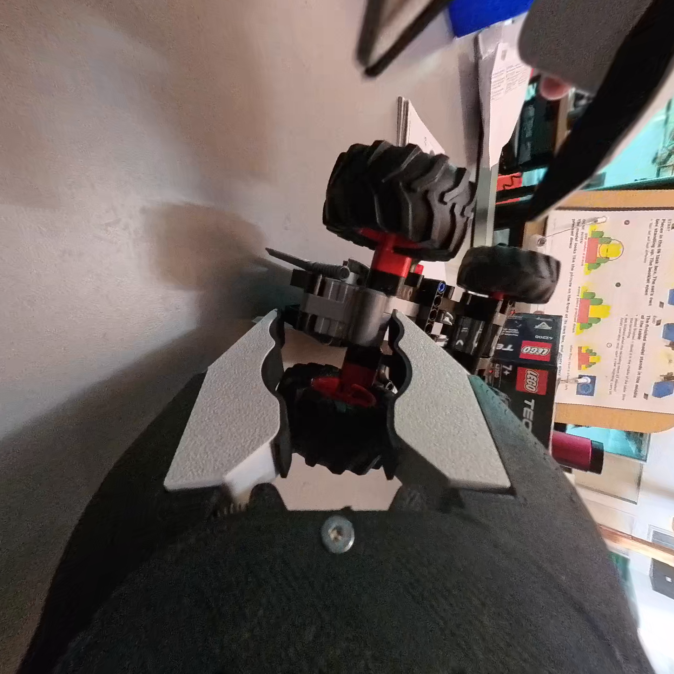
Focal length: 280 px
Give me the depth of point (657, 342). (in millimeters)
401 millimeters
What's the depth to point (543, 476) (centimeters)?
6.3 centimeters
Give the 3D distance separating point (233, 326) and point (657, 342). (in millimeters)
568 millimeters
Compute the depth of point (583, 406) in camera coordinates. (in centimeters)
42.8 centimeters
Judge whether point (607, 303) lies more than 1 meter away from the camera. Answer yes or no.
no
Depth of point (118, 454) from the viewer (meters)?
0.118 meters
